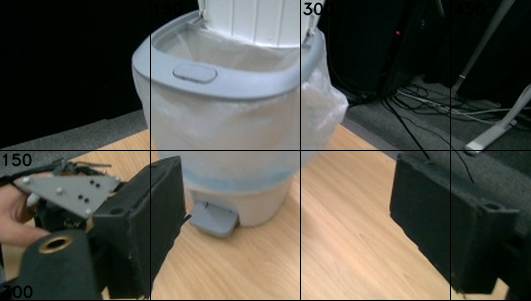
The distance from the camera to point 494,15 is 156.8cm.
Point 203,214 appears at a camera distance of 38.8cm.
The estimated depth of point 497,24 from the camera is 157.2cm.
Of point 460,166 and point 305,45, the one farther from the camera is point 460,166.
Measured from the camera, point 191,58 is 36.7cm away.
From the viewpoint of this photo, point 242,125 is 24.9cm away.
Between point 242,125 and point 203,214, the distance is 19.3cm.
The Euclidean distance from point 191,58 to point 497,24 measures 198.7cm.
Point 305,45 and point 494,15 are 191.1cm apart.
